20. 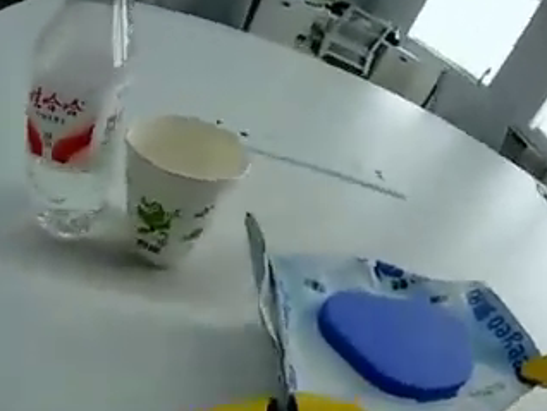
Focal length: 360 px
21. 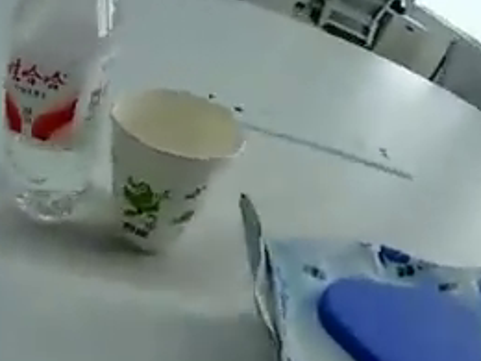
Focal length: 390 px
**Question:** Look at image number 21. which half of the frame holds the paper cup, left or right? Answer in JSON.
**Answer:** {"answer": "left"}

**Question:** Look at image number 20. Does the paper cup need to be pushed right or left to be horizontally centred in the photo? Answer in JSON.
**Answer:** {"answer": "right"}

